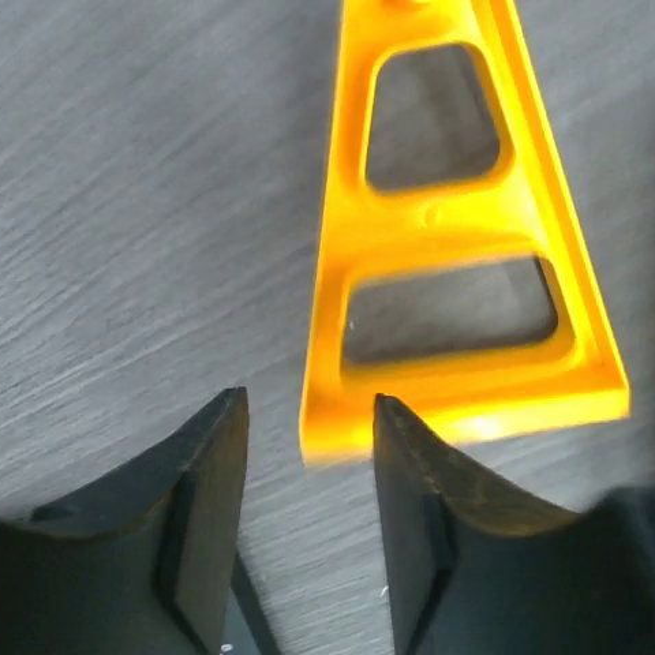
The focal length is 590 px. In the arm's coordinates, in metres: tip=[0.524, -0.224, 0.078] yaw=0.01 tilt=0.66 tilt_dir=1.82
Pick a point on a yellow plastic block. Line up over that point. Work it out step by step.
Yellow plastic block: pixel (489, 395)
Spot straight below the gripper: (320, 373)
Offset right in the picture: about 0.048 m
Offset up in the picture: about -0.003 m
Picture right, in the arm's axes = (cos(yaw), sin(yaw)) = (cos(0.01), sin(0.01)) = (1.000, 0.010)
Picture up, in the arm's axes = (-sin(yaw), cos(yaw)) = (-0.010, 1.000)
Move = offset right * picture right + offset up * picture up = 0.048 * (1.000, 0.010) + (-0.003) * (-0.010, 1.000) = (0.048, -0.003) m
New position = tip + move = (0.524, -0.224) + (0.048, -0.003) = (0.572, -0.227) m
Distance to move = sqrt(0.048^2 + (-0.003)^2) = 0.048 m
Lined up already (within 0.02 m)? 0.048 >= 0.02, so no
